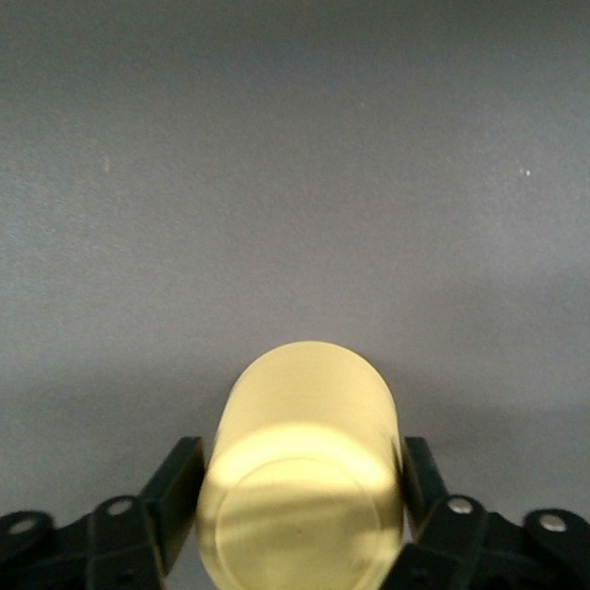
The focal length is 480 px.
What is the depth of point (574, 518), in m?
0.104
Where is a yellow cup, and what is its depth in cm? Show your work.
Position in the image: (300, 504)
Opposite edges: (209, 465), (400, 465)
Apparent size = 400 - 209 = 191 px
Real size: about 5.4 cm
Distance = focal length * real size / apparent size = 480 * 5.4 / 191 = 13.6 cm
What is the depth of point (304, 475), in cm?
12.5
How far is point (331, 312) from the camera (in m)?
0.203
